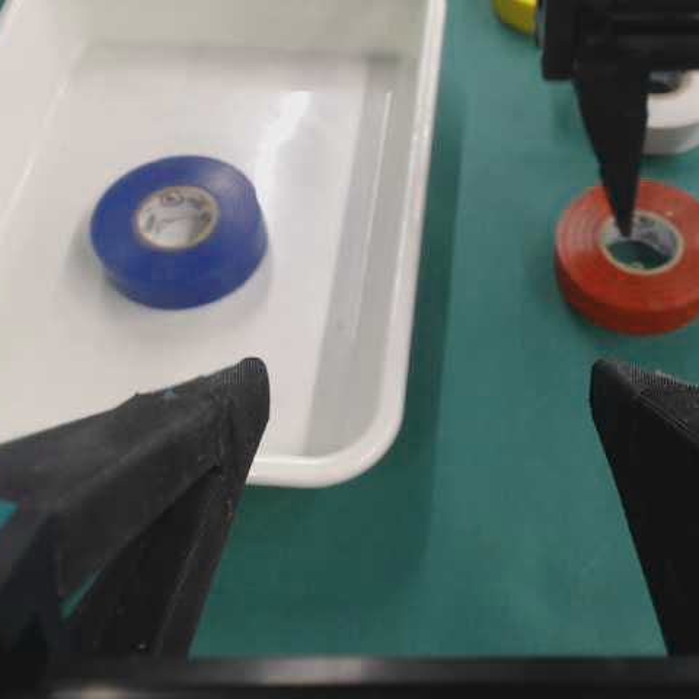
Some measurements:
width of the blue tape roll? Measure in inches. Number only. 3
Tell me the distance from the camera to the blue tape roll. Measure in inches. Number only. 17
